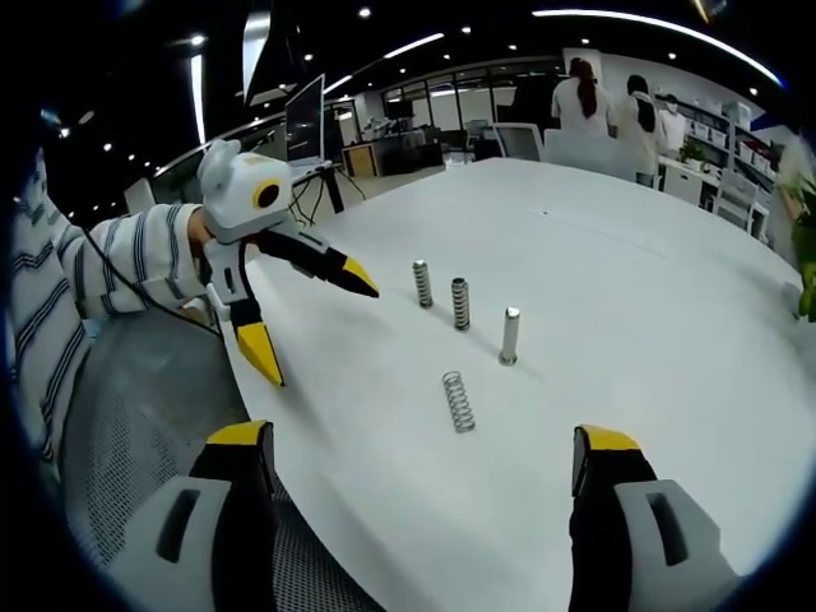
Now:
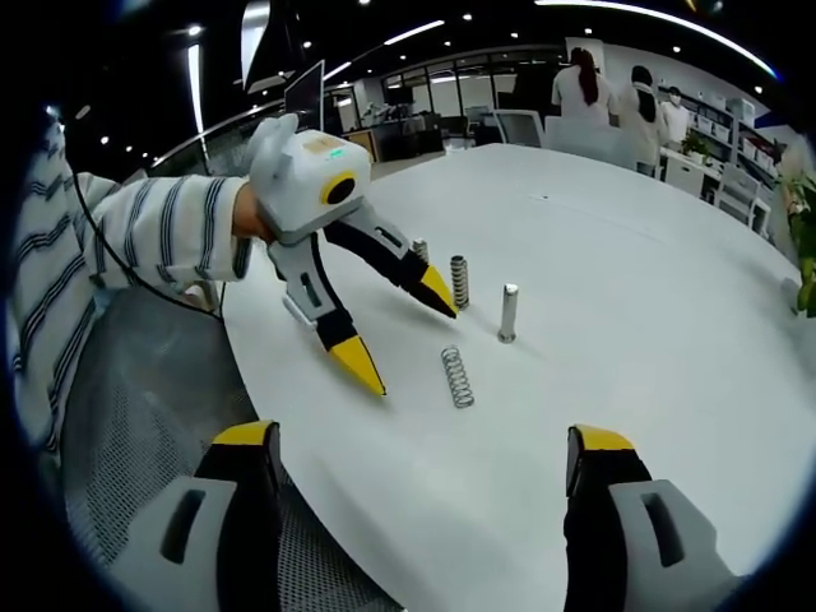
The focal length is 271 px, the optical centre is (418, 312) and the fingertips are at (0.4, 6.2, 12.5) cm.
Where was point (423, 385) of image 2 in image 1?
[424, 409]
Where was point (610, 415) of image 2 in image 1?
[613, 421]
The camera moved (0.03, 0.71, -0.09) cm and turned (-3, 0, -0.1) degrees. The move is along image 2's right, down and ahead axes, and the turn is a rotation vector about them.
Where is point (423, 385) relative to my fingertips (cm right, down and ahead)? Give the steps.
Same point in image 1: (424, 409)
Lens distortion: small
With the camera's turn undone = (424, 409) rotated by (3, 0, 0.1) degrees = (424, 393)
Parallax in y = 393 - 385 = 8 px, too small to triangulate
Depth ~ 22.1 cm
Right of the camera ~ 0.4 cm
Down from the camera ~ 6.2 cm
Offset = (right, down, depth) - fingertips = (0.4, 6.2, 22.1) - (0.4, 6.2, 12.5) = (0.0, 0.0, 9.6) cm
Between the fingers? no
